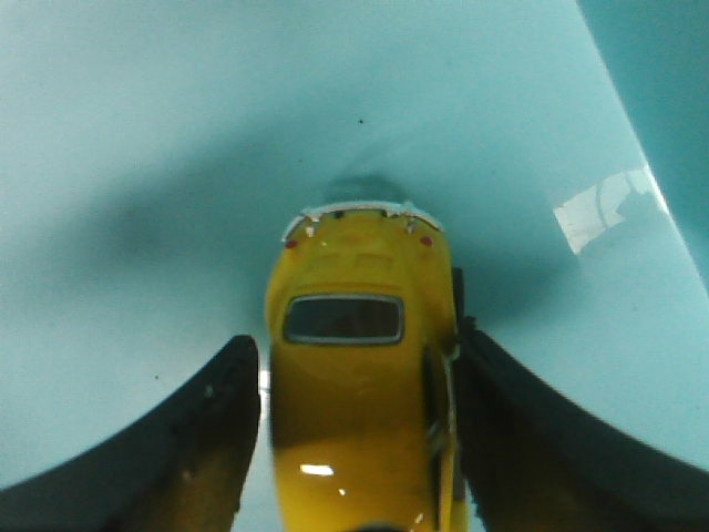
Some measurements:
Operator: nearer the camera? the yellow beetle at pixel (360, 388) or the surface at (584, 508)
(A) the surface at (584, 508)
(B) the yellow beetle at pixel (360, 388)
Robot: A
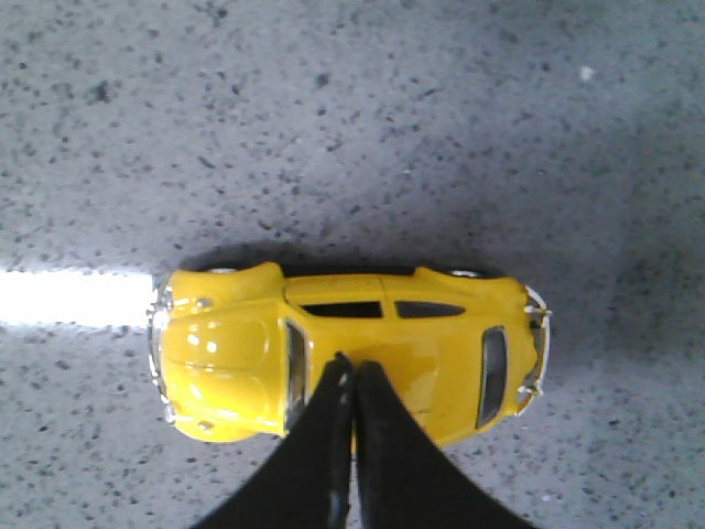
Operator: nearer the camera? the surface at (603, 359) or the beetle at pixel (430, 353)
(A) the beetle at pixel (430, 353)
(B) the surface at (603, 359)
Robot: A
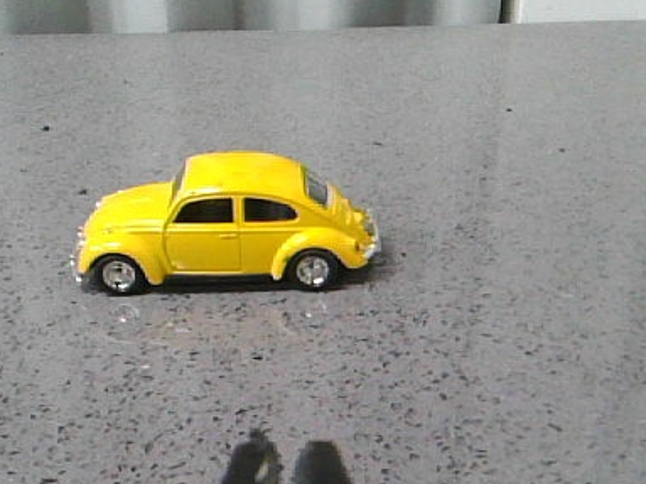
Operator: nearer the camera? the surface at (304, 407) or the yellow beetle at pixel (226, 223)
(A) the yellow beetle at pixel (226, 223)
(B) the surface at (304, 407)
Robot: B
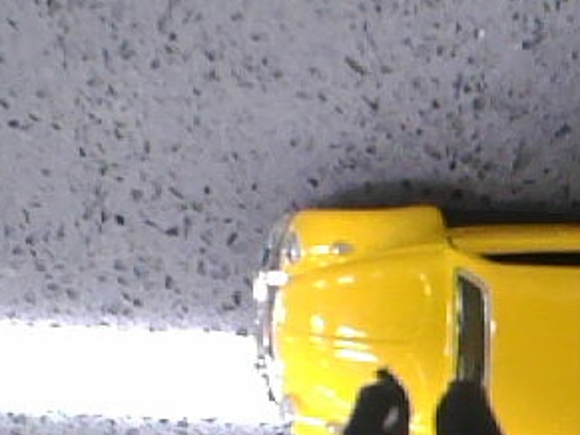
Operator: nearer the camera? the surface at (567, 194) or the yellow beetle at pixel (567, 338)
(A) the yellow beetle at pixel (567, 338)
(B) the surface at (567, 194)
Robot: A
